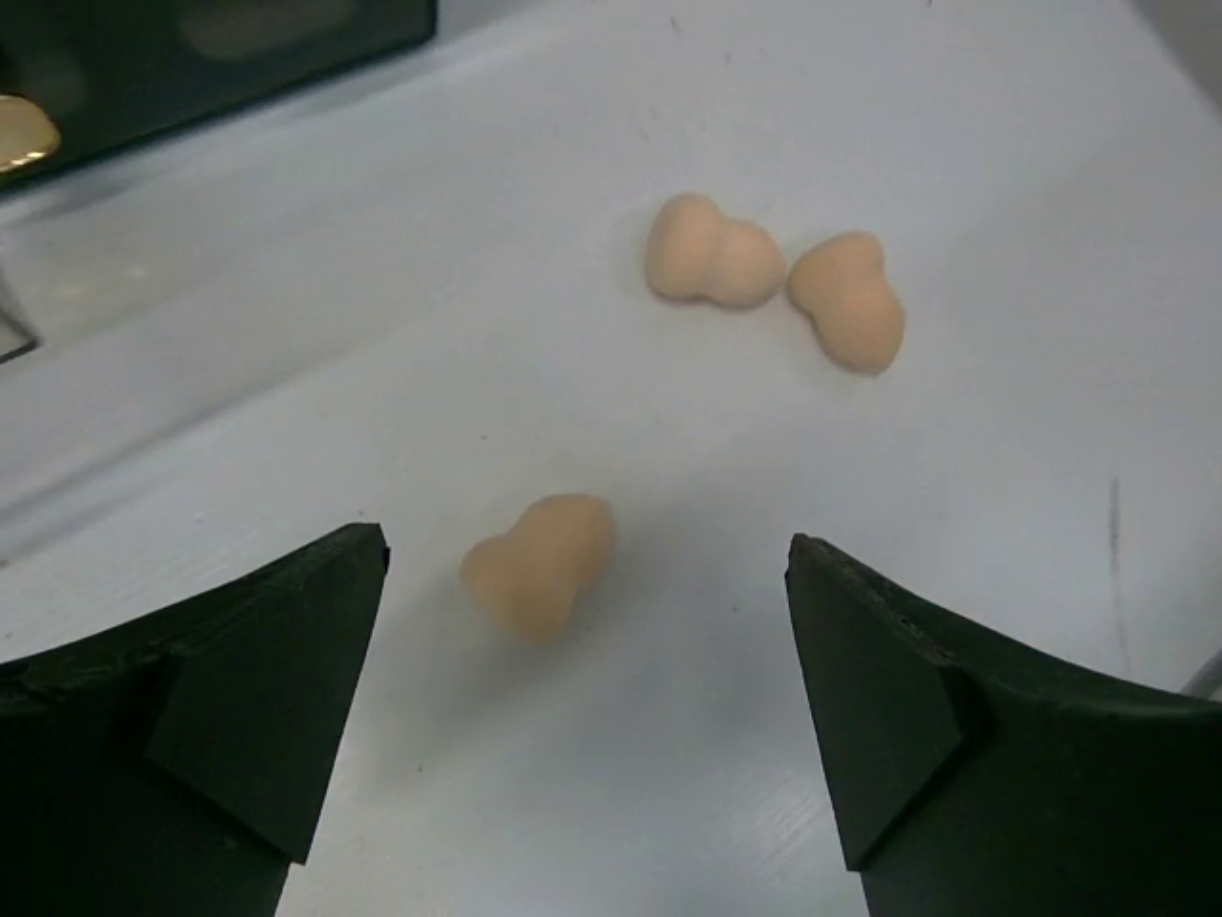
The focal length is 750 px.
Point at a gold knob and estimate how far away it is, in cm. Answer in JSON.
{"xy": [35, 142], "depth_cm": 23.5}
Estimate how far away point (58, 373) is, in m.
0.254
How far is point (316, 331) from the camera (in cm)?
27.6
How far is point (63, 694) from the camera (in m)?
0.065
